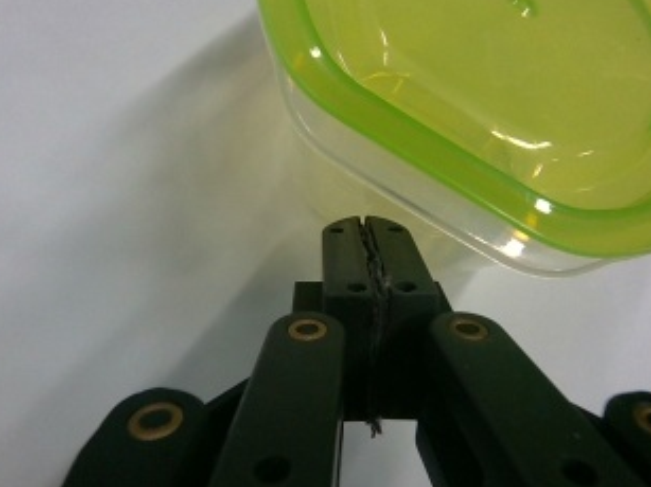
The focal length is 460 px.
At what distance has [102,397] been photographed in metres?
0.102

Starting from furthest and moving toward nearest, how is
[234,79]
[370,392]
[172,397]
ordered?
[234,79] > [370,392] > [172,397]

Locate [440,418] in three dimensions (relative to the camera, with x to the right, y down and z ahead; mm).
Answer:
(18, 28, 73)

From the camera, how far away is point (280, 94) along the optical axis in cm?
13.9

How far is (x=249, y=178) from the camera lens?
0.130 m

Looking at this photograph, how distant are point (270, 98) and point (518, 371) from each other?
11.0cm

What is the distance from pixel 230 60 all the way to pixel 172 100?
24 millimetres

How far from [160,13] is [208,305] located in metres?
0.098

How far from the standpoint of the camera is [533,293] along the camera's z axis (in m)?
0.136

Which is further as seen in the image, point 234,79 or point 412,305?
point 234,79

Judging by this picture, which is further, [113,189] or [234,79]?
[234,79]

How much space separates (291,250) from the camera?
12.5 centimetres

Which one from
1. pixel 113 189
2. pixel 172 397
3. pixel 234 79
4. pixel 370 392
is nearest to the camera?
pixel 172 397

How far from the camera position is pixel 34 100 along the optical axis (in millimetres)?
125

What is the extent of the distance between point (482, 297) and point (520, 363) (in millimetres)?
64

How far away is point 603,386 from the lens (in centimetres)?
13.0

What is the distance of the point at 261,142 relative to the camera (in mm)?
135

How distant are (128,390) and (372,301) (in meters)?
0.062

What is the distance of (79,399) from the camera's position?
100 mm

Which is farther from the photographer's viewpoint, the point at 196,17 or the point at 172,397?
the point at 196,17

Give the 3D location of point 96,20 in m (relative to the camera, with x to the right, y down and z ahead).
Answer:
(-0.071, -0.069, 0.140)

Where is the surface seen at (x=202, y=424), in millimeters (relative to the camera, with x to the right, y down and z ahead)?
(-16, 23, 58)

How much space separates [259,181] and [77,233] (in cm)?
4.9
